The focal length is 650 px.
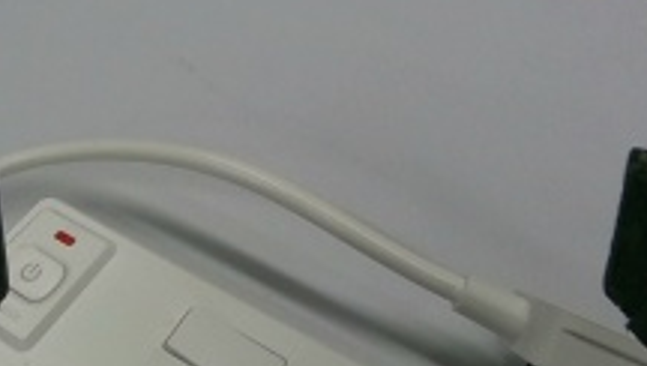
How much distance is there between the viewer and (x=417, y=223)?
0.23 m

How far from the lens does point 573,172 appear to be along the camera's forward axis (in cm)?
24.7

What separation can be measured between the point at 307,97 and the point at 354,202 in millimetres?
56

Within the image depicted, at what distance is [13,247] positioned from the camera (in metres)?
0.18

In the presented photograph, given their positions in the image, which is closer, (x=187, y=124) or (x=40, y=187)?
(x=40, y=187)

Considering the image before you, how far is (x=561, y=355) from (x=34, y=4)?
266 mm

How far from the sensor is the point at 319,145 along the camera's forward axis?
248mm

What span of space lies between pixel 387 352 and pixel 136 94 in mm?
142

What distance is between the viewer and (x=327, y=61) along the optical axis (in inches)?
11.01

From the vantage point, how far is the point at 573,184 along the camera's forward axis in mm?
244

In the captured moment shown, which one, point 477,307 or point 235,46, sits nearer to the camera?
point 477,307

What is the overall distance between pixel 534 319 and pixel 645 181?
3.51 inches

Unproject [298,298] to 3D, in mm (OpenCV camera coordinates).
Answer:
(-8, 35, 205)

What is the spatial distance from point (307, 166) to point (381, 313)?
2.46 inches

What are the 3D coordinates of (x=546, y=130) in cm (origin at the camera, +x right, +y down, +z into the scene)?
(8.5, -2.1, 26.1)

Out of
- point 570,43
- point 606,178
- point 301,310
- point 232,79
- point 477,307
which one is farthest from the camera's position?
point 570,43

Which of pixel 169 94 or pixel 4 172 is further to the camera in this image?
pixel 169 94

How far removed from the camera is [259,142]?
0.25m

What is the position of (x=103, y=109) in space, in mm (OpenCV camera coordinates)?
(-89, -29, 253)

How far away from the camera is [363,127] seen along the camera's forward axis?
0.26 metres

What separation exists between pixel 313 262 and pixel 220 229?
33mm

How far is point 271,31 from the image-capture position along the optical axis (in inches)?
11.45

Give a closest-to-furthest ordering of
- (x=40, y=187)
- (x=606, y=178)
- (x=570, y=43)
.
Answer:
1. (x=40, y=187)
2. (x=606, y=178)
3. (x=570, y=43)
